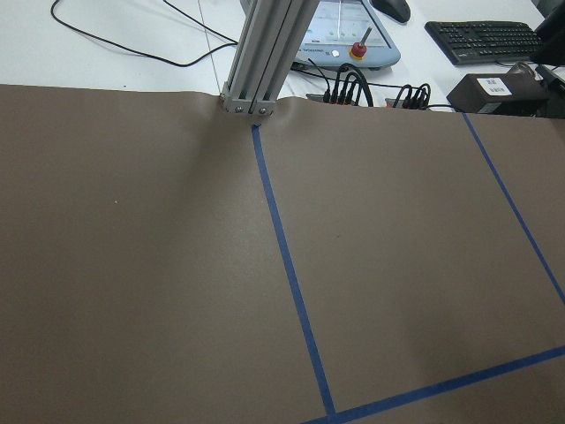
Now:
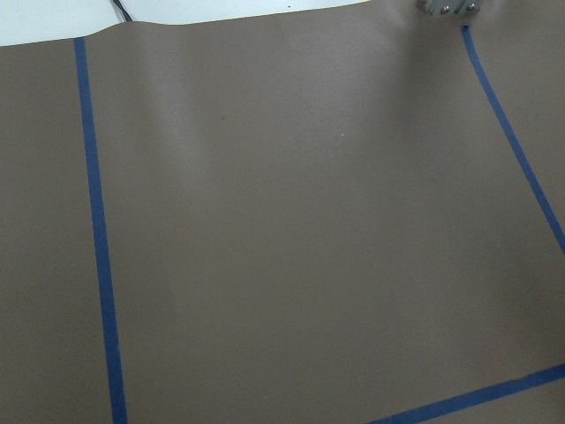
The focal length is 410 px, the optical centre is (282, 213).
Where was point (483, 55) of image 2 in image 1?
[266, 150]
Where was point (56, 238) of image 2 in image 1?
out of view
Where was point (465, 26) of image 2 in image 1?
[256, 126]
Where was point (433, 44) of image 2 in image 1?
[225, 135]
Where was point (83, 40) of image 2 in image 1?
out of view
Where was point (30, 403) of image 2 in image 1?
out of view
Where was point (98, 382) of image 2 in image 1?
out of view
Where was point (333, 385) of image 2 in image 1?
out of view
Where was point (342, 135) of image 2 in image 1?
[117, 200]
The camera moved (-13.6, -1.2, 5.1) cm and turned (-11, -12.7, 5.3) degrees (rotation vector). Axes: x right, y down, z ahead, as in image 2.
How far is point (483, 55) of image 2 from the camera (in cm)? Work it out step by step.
Match in image 1: (266, 150)
Lens distortion: small
With the camera's turn undone = (266, 150) rotated by (11, 12.7, -5.3) degrees = (349, 62)
Disparity in x = 349 − 483 = -134 px
Pixels from centre = 349 − 282 = 67 px
Depth = (focal length × move right − pixels from centre × move ahead) / disparity = (410 × (-13.6) − 67 × 5.1) / (-134) = (-5576 − 341.7) / (-134) = -5917.7 / (-134) = 44.2 cm
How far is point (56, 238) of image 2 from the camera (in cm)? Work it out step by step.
Match in image 1: out of view, so can't triangulate
Depth ≈ 33.5 cm
